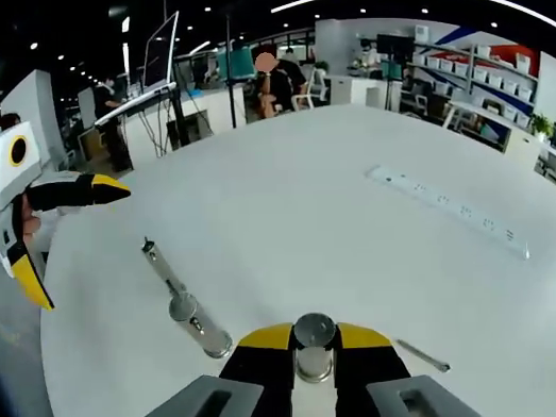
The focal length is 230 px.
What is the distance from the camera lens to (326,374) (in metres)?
0.114

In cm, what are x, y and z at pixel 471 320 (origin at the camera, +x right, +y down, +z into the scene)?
(17.1, 9.9, 12.7)

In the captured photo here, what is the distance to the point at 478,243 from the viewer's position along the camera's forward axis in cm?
19.7

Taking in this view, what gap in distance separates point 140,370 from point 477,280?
1.100 feet

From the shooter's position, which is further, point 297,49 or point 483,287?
point 297,49

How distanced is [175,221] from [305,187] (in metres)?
0.189

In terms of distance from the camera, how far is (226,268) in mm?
214

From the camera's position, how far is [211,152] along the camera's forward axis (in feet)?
1.588

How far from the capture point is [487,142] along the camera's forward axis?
103.79 inches

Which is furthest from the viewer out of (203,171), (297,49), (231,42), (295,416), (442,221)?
(297,49)

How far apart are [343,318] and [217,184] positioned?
0.279m

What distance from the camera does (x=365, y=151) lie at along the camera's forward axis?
0.428 meters

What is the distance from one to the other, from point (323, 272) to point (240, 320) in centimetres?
8.7

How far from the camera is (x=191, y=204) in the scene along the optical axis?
12.44 inches

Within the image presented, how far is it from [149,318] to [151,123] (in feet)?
6.308

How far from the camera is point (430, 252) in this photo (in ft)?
0.659

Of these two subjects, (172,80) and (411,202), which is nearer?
(411,202)

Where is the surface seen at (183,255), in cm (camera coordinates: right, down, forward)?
(-10.7, 5.1, 23.4)

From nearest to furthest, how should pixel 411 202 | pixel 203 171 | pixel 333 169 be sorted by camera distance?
pixel 411 202 → pixel 333 169 → pixel 203 171

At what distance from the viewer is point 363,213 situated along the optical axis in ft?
0.872

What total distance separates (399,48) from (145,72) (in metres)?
3.643

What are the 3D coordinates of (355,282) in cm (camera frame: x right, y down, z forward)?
(6.9, 6.6, 18.6)
